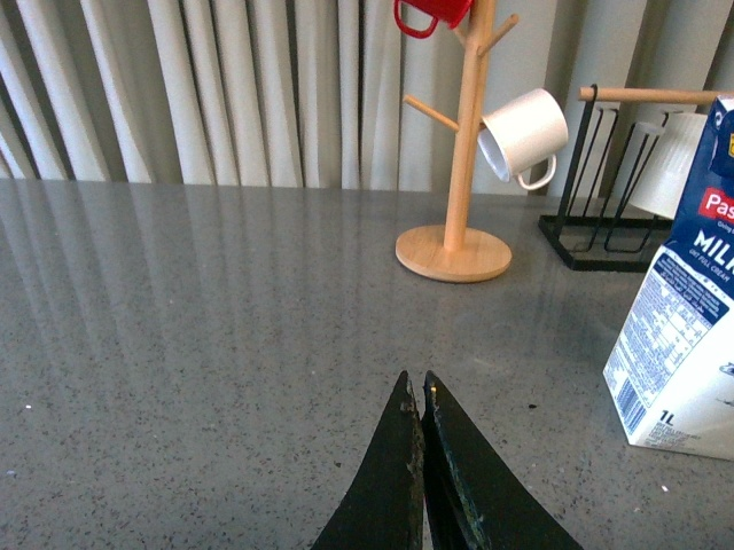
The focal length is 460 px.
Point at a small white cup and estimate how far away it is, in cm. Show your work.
Pixel: (523, 134)
Edge pixels: (489, 162), (566, 124)
Size in the image = sqrt((566 - 489)**2 + (162 - 124)**2) = 86 px
Real size ~ 8.1 cm
Distance = focal length * real size / size in the image = 460 * 8.1 / 86 = 43.3 cm
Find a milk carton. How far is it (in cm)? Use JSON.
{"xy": [669, 371], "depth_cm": 26.0}
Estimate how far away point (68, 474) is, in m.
0.255
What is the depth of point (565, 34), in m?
0.614
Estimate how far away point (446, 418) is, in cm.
8.1
